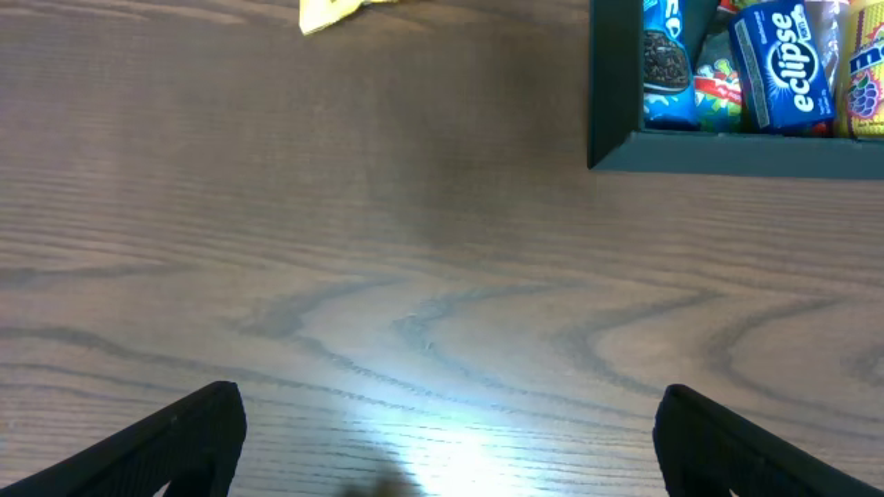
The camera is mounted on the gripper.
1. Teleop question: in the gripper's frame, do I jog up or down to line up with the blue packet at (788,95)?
In gripper coordinates, pointing straight at the blue packet at (788,95) requires the gripper to move up.
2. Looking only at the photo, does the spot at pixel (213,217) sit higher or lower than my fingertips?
In the photo, the spot at pixel (213,217) appears higher than the fingertips.
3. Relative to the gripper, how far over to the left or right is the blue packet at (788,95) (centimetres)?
The left-right offset of the blue packet at (788,95) with respect to the end effector is 20.0cm to the right.
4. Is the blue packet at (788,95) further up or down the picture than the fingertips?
In the picture, the blue packet at (788,95) appears further up.
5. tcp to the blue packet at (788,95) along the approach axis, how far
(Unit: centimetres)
Ignoring sideways offset, the blue packet at (788,95) is ahead of the fingertips along the approach axis by 20.1cm.
